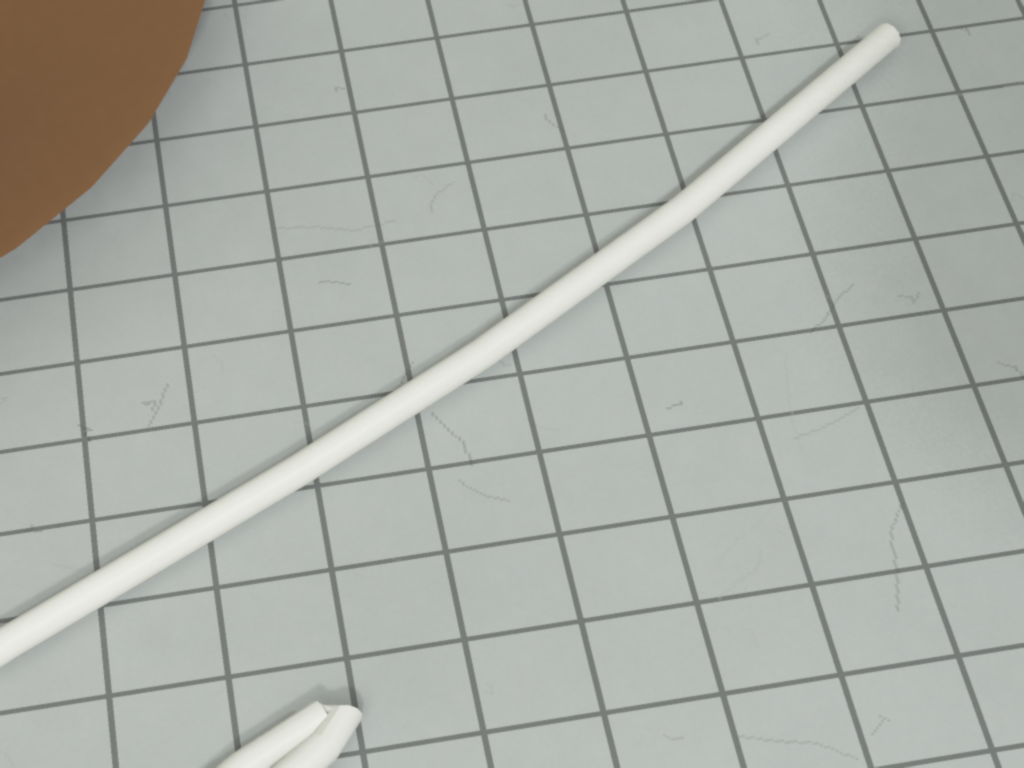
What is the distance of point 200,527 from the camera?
0.46 metres

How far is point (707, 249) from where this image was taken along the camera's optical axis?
0.51m

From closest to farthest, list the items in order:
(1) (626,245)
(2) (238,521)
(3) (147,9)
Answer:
(2) (238,521) < (1) (626,245) < (3) (147,9)

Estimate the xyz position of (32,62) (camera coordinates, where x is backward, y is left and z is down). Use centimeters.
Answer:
(-54.1, 8.9, -6.0)

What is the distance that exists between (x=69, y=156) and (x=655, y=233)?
103 mm

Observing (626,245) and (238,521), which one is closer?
(238,521)

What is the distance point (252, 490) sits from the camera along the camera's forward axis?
46.8cm

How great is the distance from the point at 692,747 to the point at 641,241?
0.11 metres

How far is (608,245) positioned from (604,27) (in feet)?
0.22

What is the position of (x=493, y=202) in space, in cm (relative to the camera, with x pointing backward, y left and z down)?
(-52.2, 0.3, -3.3)

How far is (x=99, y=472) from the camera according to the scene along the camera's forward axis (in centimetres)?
48.0

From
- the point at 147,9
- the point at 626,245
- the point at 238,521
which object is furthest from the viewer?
the point at 147,9

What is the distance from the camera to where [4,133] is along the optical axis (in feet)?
1.72

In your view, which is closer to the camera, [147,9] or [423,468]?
[423,468]

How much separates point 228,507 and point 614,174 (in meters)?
0.10

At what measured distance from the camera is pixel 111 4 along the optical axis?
54.4cm

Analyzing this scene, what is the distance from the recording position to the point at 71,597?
45.4 cm

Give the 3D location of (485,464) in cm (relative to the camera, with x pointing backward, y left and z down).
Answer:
(-47.7, 0.4, 1.3)

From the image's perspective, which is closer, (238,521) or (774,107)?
(238,521)

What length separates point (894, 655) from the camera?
1.464 feet

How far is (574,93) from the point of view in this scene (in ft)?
1.78

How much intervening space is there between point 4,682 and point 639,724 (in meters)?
0.10
